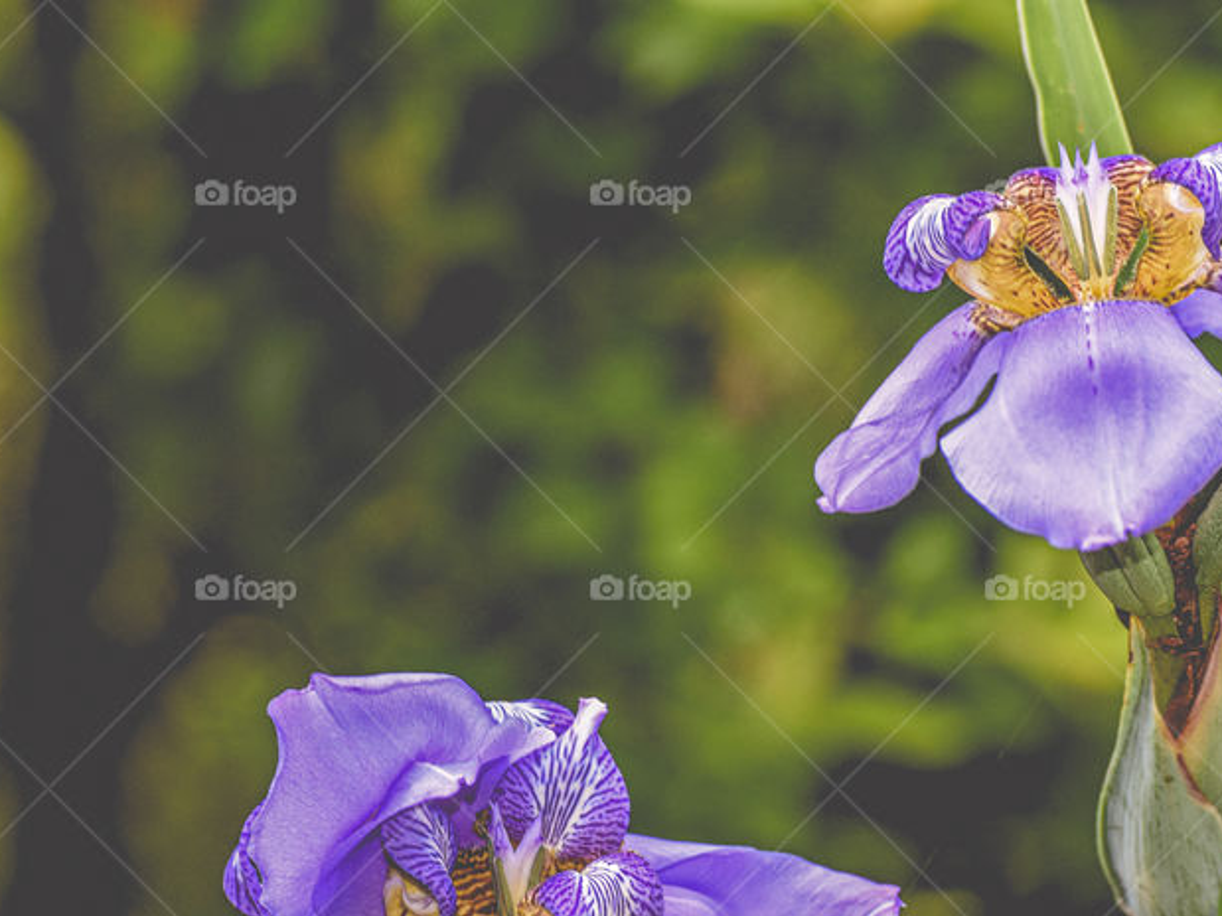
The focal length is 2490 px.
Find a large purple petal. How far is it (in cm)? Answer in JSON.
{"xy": [360, 790], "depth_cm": 34.0}
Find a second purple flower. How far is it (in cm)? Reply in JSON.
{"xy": [1106, 342], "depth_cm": 33.9}
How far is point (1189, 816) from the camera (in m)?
0.363
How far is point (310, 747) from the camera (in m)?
0.335
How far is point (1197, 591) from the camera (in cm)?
35.5
